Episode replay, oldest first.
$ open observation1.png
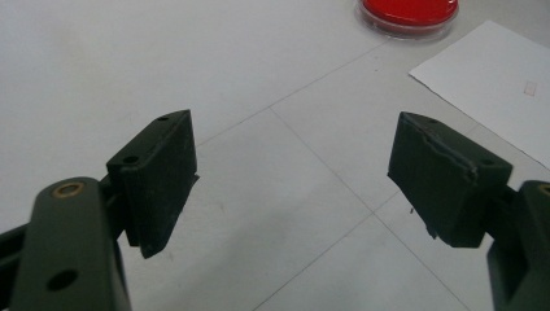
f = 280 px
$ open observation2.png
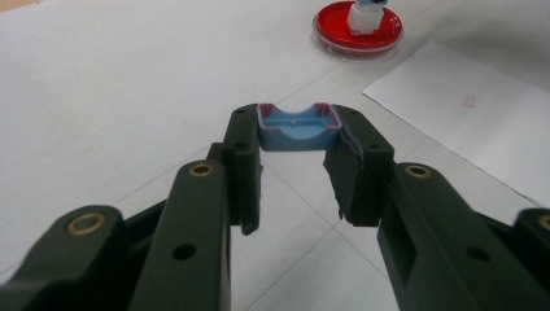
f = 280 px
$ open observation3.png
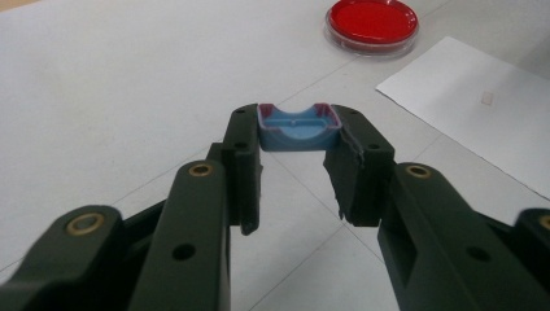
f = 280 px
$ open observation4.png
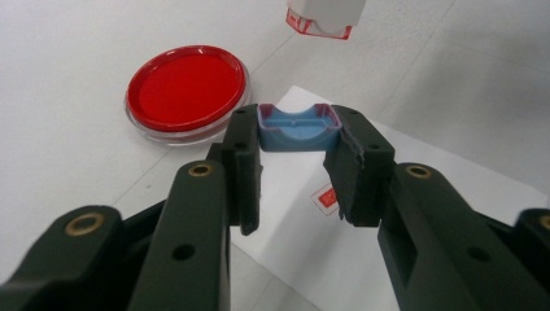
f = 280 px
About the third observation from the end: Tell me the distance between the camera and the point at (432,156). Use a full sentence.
The camera is separated from the point at (432,156) by 7.0 inches.

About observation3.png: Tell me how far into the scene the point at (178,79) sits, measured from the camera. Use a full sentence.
The distance between the lens and the point at (178,79) is 8.6 inches.

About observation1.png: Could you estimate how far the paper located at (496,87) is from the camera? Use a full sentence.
Relative to the camera, the paper located at (496,87) sits at a depth of 7.5 inches.

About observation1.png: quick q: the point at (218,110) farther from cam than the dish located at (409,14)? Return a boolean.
false

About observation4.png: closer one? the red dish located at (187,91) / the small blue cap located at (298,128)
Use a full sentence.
In the depth comparison of the red dish located at (187,91) and the small blue cap located at (298,128), the closer one is the small blue cap.

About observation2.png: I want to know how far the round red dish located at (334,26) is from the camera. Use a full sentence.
Looking through the camera, the round red dish located at (334,26) is about 9.8 inches away.

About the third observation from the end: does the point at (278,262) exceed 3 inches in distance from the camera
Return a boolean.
true

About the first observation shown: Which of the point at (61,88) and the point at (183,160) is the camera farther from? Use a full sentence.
In terms of distance to the camera, between the point at (61,88) and the point at (183,160) the larger belongs to the point at (61,88).

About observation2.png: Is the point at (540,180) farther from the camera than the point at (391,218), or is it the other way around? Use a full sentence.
In terms of distance to the camera, between the point at (540,180) and the point at (391,218) the larger belongs to the point at (540,180).

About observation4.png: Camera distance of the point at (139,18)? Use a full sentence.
The point at (139,18) lies at roughly 9.8 inches from the camera.

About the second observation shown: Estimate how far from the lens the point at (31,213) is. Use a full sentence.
The estimated depth of the point at (31,213) from the camera is 6.0 inches.

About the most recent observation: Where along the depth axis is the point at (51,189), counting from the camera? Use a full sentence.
Along the camera's viewing axis, the point at (51,189) is 6.1 inches out.

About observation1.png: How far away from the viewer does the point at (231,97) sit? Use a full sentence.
The distance from the camera to the point at (231,97) is 7.4 inches.

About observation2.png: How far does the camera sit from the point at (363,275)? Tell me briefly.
The point at (363,275) sits 5.3 inches from the camera.

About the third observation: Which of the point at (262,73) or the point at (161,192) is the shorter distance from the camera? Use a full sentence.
Between the point at (161,192) and the point at (262,73), the nearer to the camera turns out to be the point at (161,192).

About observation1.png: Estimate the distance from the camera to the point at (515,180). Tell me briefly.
The depth of the point at (515,180) is 5.9 inches.

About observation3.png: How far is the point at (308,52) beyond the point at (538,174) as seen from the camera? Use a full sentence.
Along the viewing axis, the point at (308,52) lies beyond the point at (538,174) by 2.9 inches.

